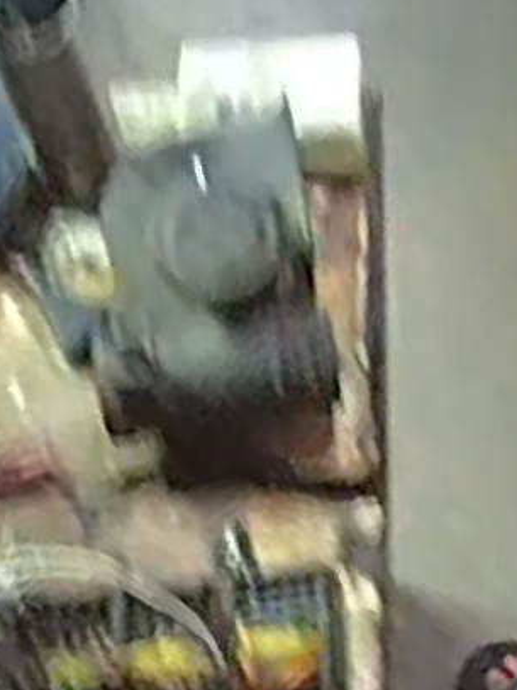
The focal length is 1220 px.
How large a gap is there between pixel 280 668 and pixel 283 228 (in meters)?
0.204

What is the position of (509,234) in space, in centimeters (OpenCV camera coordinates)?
(35.8, -15.6, 173.8)

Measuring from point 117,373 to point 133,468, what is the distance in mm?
73

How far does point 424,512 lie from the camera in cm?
149.5

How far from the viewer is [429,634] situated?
56.28 inches

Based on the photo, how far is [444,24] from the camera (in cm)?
193.8

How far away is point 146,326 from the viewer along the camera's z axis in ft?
1.906

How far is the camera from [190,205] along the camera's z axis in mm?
554

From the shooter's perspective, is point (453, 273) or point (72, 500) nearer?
point (72, 500)

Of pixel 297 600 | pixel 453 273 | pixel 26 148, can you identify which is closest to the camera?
pixel 297 600

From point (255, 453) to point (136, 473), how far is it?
59 millimetres

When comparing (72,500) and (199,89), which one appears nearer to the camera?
(72,500)

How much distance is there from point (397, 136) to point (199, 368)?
130.6cm

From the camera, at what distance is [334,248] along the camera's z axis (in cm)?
66.1

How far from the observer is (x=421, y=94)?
1.885 meters

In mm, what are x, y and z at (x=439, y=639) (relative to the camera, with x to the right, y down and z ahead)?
(217, 353, 1423)

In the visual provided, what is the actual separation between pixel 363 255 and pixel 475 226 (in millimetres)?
1125

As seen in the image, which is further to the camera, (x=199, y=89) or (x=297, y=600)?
(x=199, y=89)

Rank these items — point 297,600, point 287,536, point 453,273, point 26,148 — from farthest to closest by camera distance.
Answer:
point 453,273 → point 26,148 → point 287,536 → point 297,600

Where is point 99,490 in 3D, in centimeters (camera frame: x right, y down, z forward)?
(-7.9, 7.3, 60.8)

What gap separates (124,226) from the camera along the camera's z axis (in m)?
0.610

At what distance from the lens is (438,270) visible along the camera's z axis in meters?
1.723

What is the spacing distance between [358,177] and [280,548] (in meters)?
0.212
